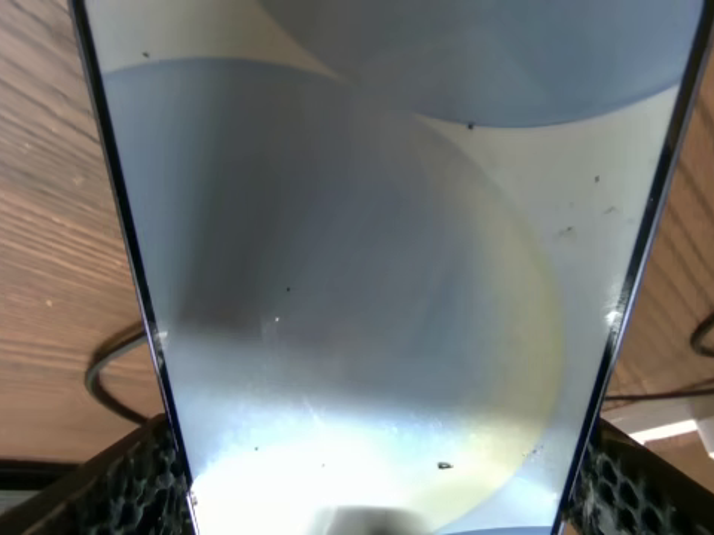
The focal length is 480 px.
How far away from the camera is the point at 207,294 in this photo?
75 millimetres

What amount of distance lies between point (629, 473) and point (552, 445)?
0.015 meters

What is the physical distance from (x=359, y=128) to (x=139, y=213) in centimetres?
3.3

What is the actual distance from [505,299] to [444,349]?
13mm

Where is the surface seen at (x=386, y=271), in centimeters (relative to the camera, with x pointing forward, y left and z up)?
(7.2, -0.4, -0.1)

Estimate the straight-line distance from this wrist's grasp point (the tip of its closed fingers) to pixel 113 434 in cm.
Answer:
27.6

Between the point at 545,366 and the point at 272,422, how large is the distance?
1.85 inches

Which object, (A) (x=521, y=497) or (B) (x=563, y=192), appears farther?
(A) (x=521, y=497)

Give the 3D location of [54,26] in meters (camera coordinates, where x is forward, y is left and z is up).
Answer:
(0.089, 0.054, 0.043)

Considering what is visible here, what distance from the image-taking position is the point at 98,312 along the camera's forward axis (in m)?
0.177

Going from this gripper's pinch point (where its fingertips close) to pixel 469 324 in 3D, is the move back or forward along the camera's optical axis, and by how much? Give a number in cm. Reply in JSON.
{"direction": "back", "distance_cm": 2.0}

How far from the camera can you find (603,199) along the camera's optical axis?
67 mm

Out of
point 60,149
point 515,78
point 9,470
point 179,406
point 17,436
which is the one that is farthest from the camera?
point 9,470

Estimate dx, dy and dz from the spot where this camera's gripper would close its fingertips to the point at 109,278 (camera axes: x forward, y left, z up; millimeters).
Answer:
(64, 84, 30)

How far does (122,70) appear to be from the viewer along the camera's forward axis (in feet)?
0.205

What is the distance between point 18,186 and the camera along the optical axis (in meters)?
0.121

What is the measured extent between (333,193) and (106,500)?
0.053 m

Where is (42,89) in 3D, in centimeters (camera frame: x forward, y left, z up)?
(9.9, 6.3, 3.5)

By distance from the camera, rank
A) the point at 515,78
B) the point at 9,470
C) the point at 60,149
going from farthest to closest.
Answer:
1. the point at 9,470
2. the point at 60,149
3. the point at 515,78

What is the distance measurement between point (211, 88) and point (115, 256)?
10.4 cm

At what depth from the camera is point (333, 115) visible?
6.3cm

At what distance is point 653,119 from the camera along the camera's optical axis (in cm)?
6.2

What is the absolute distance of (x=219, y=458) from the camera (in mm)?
88

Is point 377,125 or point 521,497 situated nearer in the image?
point 377,125

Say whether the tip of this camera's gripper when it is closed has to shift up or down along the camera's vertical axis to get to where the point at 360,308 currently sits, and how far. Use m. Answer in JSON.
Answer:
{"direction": "up", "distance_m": 0.028}

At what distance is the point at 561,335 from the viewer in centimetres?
7.5

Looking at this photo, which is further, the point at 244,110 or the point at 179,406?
the point at 179,406
